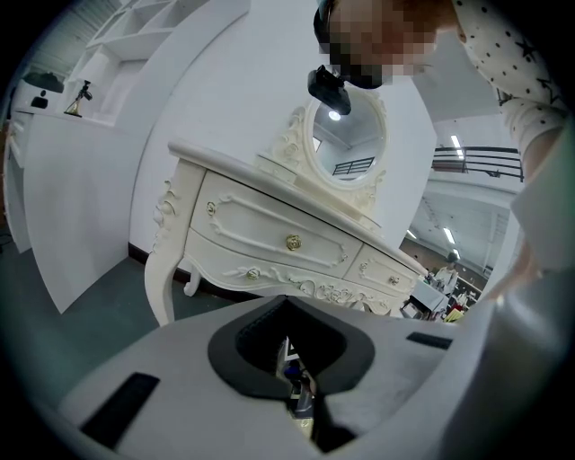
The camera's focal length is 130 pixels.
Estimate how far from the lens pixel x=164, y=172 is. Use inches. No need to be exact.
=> Approximately 21 inches.
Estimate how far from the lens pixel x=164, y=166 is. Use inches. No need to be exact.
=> Approximately 20 inches.
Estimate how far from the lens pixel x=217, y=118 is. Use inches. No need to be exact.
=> Approximately 19 inches.
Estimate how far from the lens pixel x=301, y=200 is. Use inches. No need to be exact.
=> Approximately 9 inches.
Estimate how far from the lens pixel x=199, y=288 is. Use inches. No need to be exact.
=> Approximately 28 inches.
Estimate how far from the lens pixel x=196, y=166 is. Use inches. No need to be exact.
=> Approximately 8 inches.
